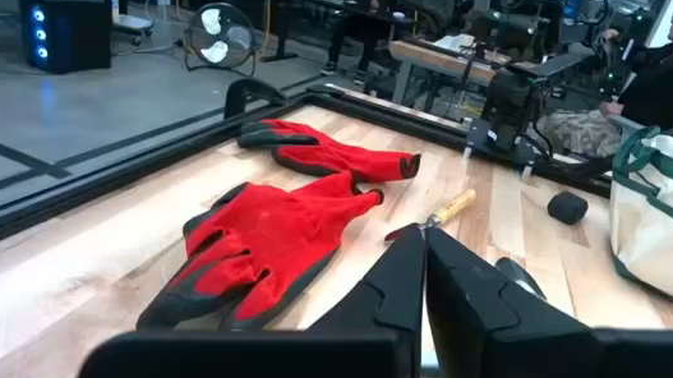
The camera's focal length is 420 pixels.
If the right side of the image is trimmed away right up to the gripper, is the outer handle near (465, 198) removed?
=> yes
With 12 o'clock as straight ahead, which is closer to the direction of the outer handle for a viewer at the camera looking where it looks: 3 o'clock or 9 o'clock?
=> 3 o'clock
